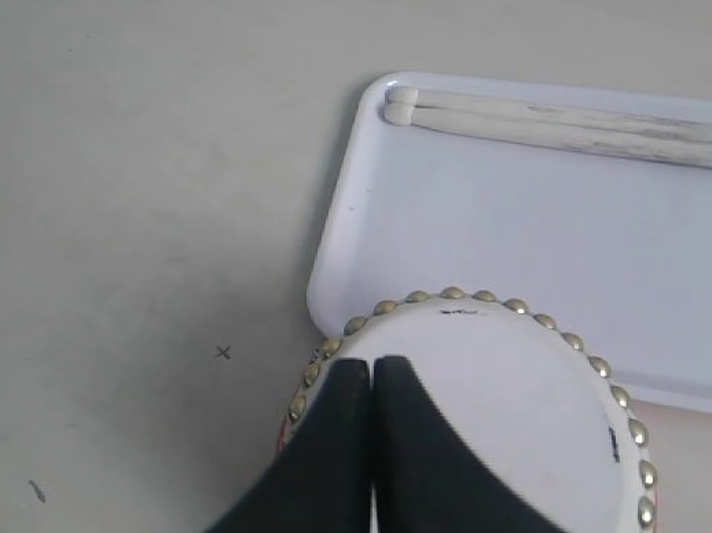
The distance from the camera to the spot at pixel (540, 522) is 0.071m.
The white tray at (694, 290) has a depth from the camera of 0.361m.
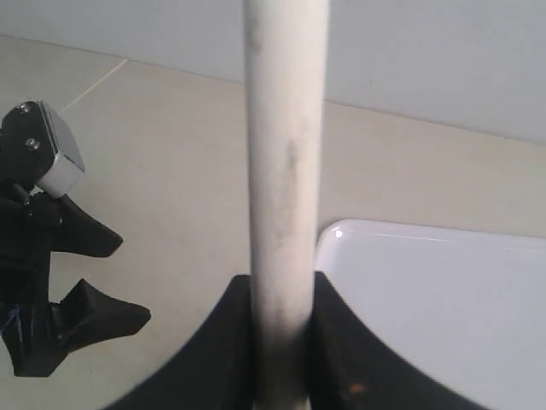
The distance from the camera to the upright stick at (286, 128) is 0.068m.
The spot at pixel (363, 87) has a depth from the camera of 0.555m.
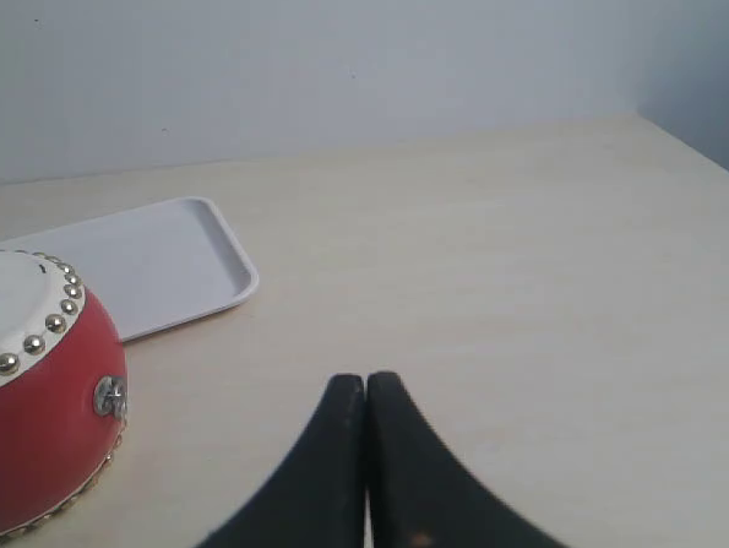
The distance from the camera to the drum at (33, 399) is 0.270m.
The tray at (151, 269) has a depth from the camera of 0.495m.
